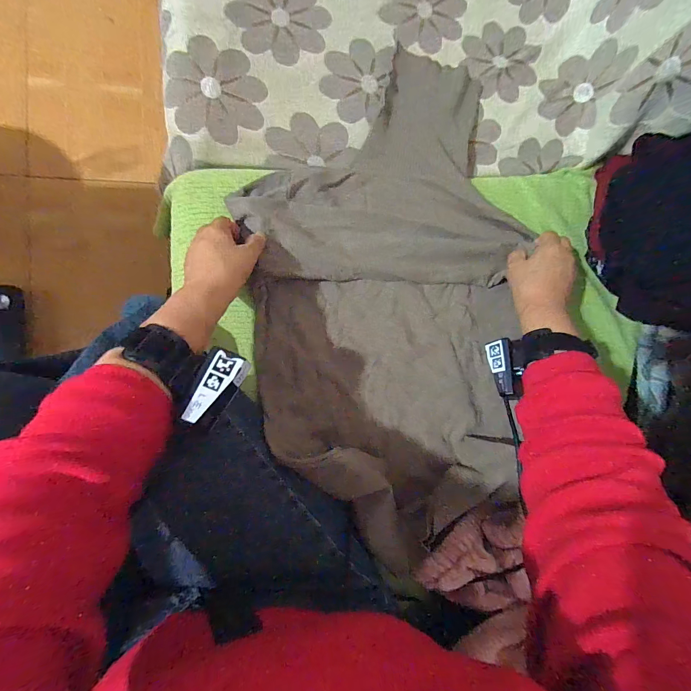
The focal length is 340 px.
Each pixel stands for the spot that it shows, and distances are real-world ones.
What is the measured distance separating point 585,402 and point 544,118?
16.77 inches

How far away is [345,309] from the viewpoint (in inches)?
17.08

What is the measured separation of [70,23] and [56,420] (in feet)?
3.743

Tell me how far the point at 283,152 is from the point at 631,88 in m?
0.423

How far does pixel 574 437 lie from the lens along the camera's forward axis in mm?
300

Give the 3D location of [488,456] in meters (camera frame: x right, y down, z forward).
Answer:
(0.184, 0.143, 0.438)

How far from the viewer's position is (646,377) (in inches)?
18.85

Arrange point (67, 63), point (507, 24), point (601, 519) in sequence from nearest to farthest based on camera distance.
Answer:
point (601, 519), point (507, 24), point (67, 63)

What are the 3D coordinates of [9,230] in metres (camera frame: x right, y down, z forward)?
(-0.702, -0.240, 0.710)

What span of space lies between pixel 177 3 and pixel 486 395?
620 mm

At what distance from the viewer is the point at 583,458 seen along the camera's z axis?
0.942 feet

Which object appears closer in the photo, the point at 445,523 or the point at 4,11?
the point at 445,523

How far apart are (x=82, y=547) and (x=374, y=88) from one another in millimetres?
558

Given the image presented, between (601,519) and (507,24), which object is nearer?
(601,519)

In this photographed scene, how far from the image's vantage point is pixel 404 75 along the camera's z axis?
446mm

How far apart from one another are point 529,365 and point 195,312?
33.7cm

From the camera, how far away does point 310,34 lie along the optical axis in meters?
0.438

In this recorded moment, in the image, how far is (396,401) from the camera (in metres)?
0.447

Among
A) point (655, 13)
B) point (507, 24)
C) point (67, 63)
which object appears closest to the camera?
point (655, 13)

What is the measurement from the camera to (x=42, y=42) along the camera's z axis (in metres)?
0.788

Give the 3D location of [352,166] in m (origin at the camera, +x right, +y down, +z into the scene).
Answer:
(0.009, -0.238, 0.452)

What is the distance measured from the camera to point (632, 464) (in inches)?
10.11

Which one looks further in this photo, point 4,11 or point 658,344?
point 4,11
